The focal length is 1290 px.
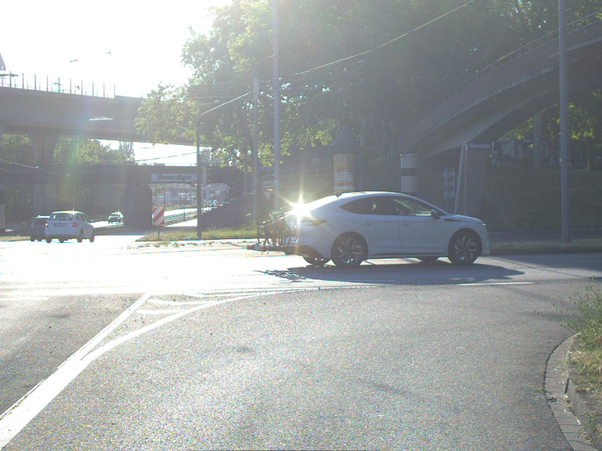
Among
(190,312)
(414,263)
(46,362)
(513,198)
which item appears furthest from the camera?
(513,198)

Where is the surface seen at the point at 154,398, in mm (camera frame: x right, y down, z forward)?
(-1106, 1305, 9739)

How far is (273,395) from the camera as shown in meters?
10.2

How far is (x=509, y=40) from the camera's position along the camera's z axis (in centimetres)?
7766

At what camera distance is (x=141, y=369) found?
37.6 feet

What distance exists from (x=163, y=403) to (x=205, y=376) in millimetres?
1373

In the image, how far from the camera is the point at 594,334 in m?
12.5

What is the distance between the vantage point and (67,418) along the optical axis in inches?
349

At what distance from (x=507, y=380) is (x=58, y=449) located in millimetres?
4653

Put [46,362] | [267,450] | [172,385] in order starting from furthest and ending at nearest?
[46,362]
[172,385]
[267,450]

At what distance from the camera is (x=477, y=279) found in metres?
23.7

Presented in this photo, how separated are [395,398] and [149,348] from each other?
3805 mm

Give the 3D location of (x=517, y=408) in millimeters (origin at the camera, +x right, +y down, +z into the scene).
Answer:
(1611, 1351, 9603)

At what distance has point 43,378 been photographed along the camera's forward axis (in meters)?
11.0

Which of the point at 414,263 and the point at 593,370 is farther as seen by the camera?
the point at 414,263

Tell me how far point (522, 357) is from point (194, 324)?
4.55 meters

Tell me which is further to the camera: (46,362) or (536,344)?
(536,344)

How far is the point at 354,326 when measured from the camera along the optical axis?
15.5 m

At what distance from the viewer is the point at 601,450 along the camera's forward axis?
315 inches

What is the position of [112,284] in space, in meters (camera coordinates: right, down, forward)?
(-3.32, 1.03, 22.62)

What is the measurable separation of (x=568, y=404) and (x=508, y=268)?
57.1ft

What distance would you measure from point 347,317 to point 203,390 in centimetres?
639
